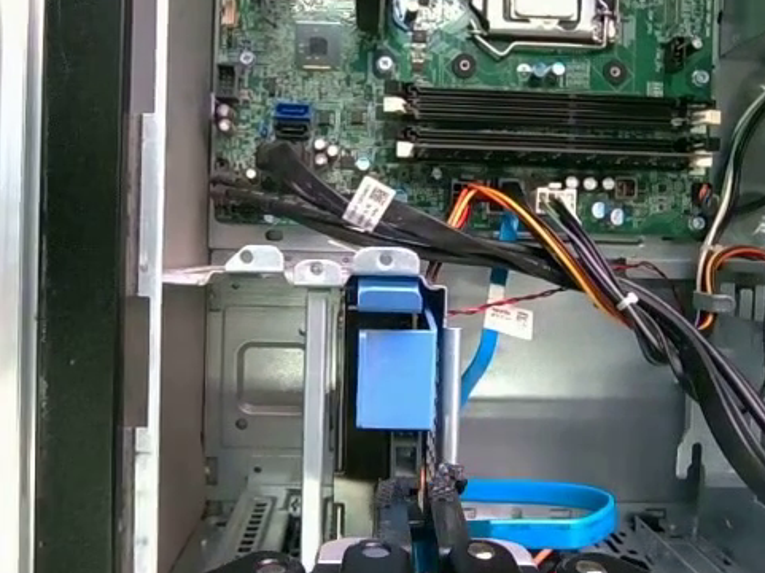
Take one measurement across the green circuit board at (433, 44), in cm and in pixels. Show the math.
Actual span ≈ 24.4 cm
Edges: (216, 35), (712, 57)
Span in pixels = √((712 − 216)² + (57 − 35)²) = 496 px
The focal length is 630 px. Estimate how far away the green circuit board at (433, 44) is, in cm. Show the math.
Depth = focal length × actual span / span in pixels = 630 × 24.4 / 496 = 31.0 cm
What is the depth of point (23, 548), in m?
0.320
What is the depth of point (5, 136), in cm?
31.5
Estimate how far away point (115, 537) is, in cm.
14.8
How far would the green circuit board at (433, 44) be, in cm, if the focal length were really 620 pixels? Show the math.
Depth = focal length × actual span / span in pixels = 620 × 24.4 / 496 = 30.5 cm
